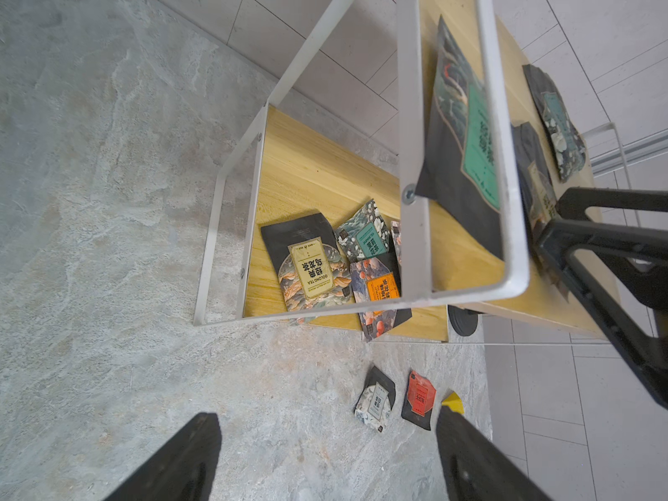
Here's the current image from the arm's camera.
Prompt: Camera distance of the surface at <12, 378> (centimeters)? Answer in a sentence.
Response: Looking through the camera, the surface at <12, 378> is about 24.1 centimeters away.

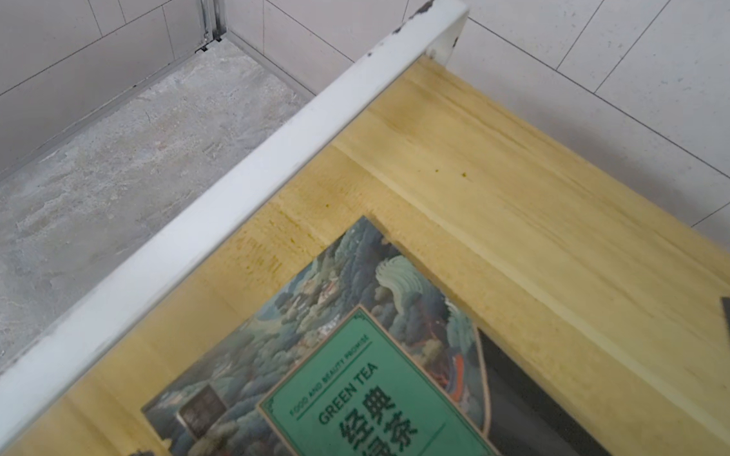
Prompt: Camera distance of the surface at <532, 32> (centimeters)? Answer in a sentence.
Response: Looking through the camera, the surface at <532, 32> is about 40.3 centimeters away.

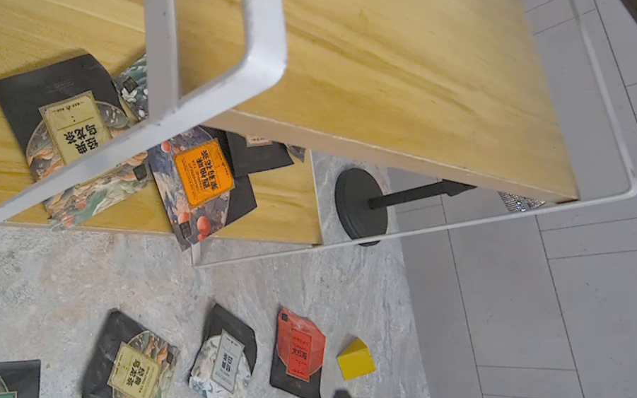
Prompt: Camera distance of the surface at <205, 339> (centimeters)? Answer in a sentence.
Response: Looking through the camera, the surface at <205, 339> is about 49.9 centimeters away.

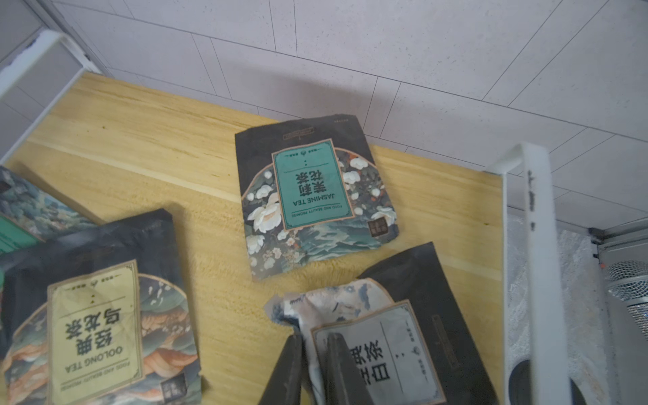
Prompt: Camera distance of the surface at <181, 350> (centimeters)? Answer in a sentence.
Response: Looking through the camera, the surface at <181, 350> is about 10.2 centimeters away.

